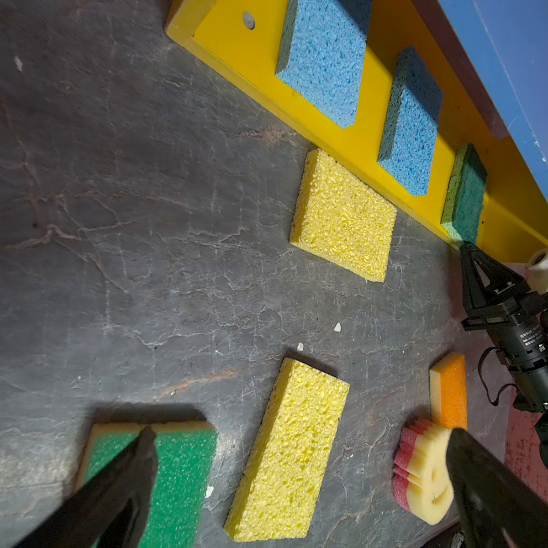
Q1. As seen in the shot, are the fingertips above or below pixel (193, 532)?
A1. above

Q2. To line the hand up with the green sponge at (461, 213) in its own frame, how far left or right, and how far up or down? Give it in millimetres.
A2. 214 millimetres right; 29 millimetres down

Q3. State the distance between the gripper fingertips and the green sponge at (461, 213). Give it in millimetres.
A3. 392 millimetres

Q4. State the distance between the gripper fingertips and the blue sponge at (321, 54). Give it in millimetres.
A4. 250 millimetres

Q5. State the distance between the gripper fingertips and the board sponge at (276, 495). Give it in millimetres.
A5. 175 millimetres

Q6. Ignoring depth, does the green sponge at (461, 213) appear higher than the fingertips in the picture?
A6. yes

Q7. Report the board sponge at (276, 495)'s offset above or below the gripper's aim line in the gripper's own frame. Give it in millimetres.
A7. 157 millimetres down

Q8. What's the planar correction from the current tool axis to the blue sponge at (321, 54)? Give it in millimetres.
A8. 19 millimetres right; 121 millimetres up

